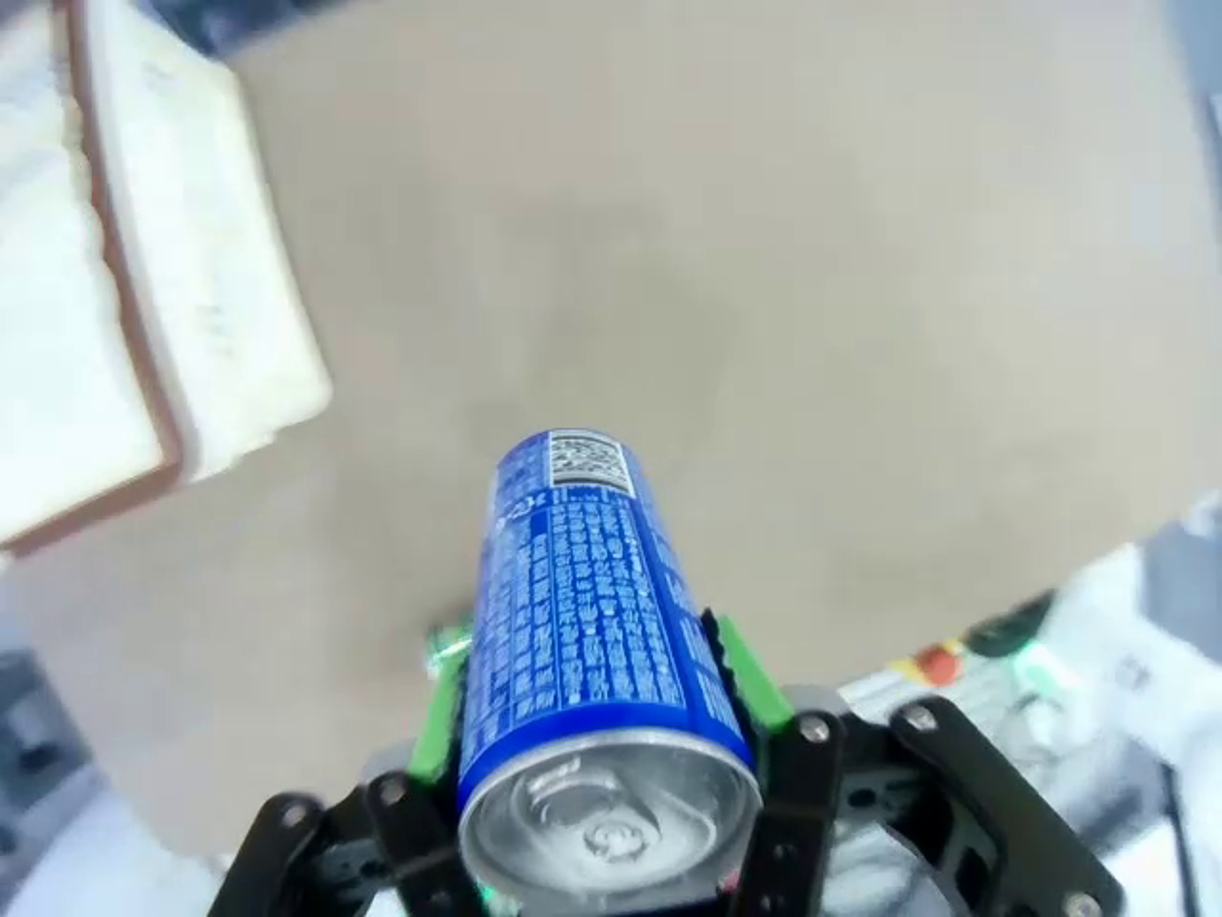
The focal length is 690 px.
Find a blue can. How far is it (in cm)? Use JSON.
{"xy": [587, 621], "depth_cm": 11.4}
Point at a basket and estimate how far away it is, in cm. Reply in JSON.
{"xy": [132, 325], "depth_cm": 22.0}
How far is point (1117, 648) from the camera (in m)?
0.62
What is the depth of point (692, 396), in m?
0.46
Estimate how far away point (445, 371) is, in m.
0.44
